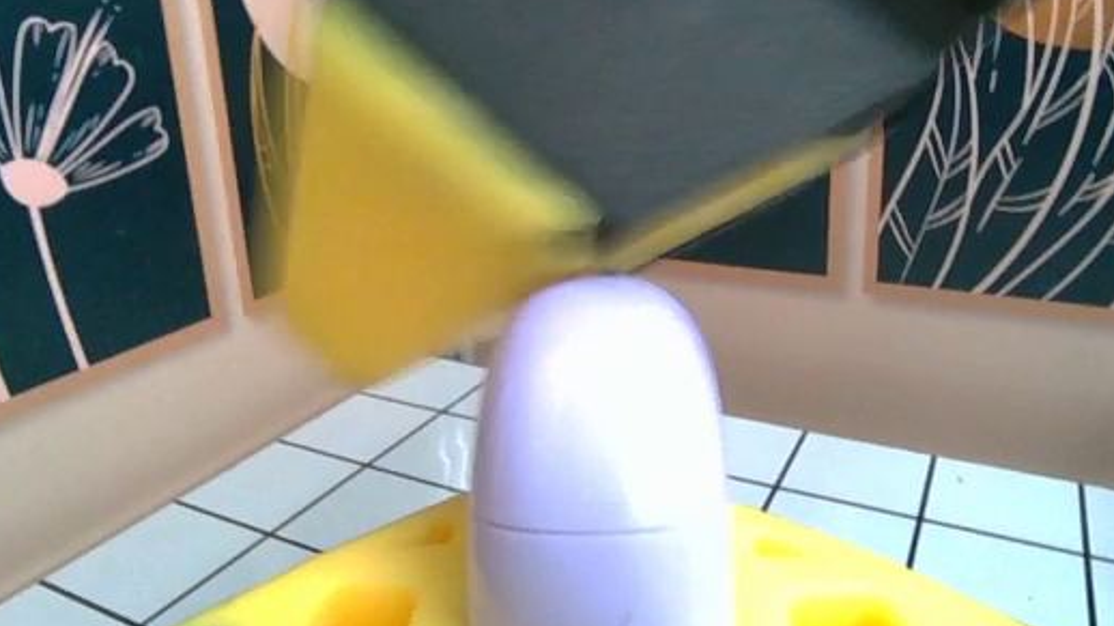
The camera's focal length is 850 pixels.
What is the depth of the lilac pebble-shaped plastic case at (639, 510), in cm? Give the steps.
Real size ~ 1.9 cm
Endpoints: (472, 510), (730, 510)
Size in the image = 730 - 472 = 258 px
Depth = focal length * real size / size in the image = 850 * 1.9 / 258 = 6.3 cm
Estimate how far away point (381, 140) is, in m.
0.078
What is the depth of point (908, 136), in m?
0.686
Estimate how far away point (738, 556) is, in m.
0.075
